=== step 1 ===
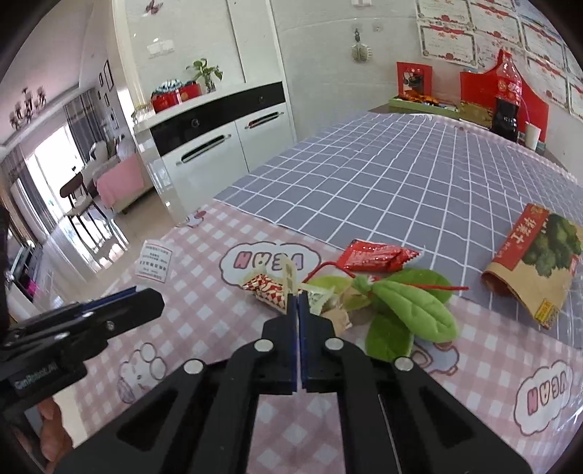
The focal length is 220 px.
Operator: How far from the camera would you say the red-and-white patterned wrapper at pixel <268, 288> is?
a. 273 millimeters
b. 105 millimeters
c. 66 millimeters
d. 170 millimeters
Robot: d
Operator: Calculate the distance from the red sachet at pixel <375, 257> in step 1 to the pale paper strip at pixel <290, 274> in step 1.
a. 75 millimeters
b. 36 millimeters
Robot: a
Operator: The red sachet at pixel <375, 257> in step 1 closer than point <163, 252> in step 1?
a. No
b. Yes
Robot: a
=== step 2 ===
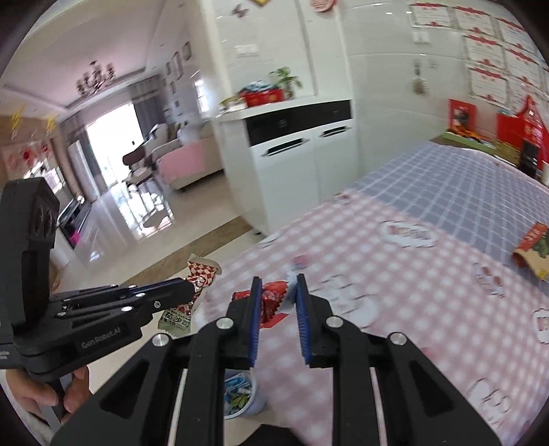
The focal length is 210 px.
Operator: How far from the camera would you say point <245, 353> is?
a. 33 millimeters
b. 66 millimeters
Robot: b
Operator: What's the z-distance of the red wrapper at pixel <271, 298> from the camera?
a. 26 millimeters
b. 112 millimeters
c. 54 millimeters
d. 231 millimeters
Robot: b
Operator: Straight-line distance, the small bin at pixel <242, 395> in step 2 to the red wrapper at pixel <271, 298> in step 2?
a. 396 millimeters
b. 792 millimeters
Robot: b
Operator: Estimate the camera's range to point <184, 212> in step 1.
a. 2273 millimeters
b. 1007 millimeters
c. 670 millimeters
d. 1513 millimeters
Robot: b
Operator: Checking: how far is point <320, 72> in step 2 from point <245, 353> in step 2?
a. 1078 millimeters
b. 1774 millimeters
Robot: b
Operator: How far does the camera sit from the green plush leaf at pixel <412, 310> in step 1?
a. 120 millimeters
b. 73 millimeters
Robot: a
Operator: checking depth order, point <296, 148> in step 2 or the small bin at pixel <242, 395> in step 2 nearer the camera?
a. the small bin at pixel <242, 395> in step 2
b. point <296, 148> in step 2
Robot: a
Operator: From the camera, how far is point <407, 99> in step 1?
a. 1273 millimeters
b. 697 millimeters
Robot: b
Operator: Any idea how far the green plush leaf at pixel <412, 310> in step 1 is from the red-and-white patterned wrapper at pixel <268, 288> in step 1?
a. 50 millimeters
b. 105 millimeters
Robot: b
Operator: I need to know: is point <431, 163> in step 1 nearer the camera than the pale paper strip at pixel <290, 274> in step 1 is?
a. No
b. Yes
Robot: a
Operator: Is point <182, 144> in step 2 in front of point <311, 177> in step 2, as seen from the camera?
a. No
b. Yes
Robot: a
